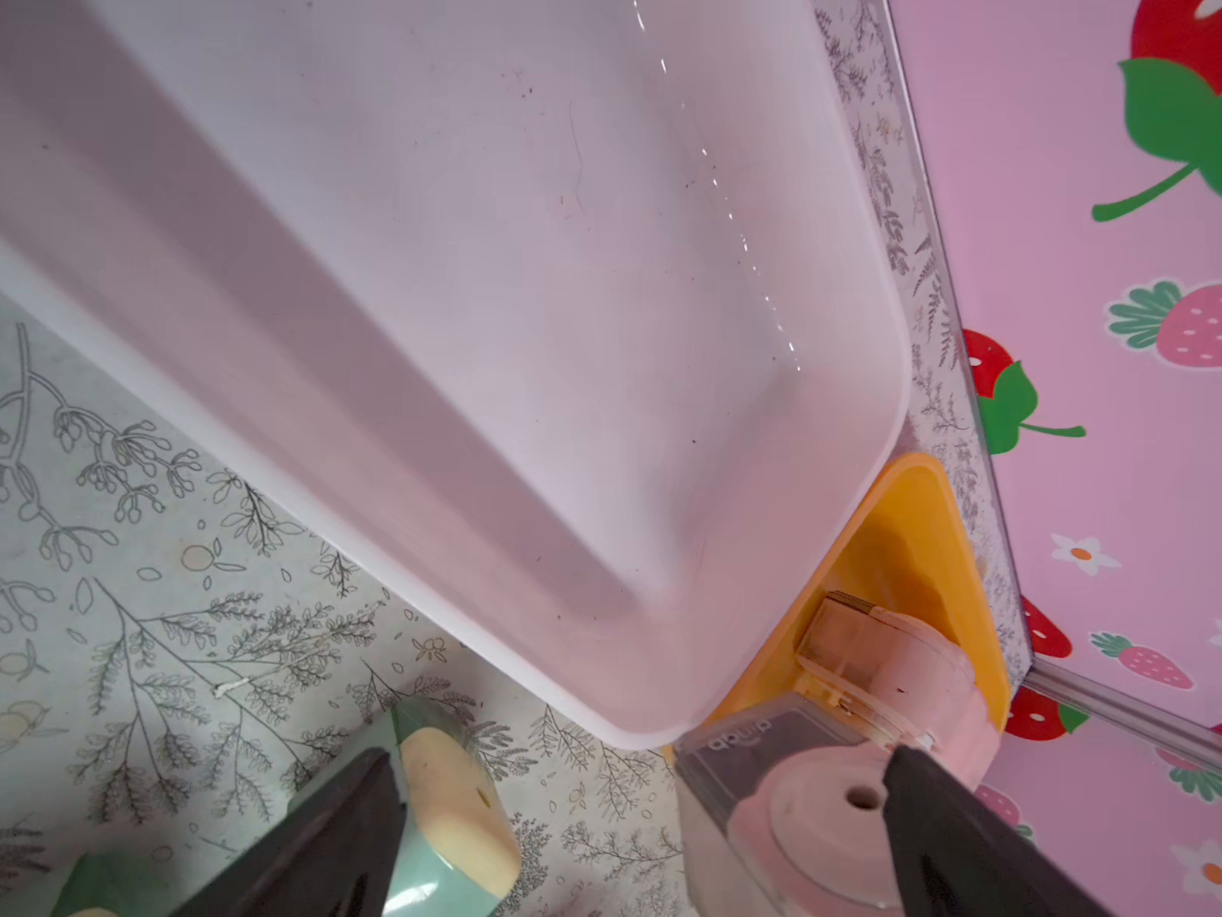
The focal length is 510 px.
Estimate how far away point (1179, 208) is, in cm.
32.6
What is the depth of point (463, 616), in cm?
17.0
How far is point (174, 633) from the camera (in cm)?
18.7
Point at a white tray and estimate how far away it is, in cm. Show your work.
Position in the image: (374, 227)
Endpoints: (112, 373), (908, 373)
Size in pixels = 908 - 112 = 796 px
Actual size ≈ 32.6 cm
Distance = focal length * actual size / size in pixels = 510 * 32.6 / 796 = 20.9 cm
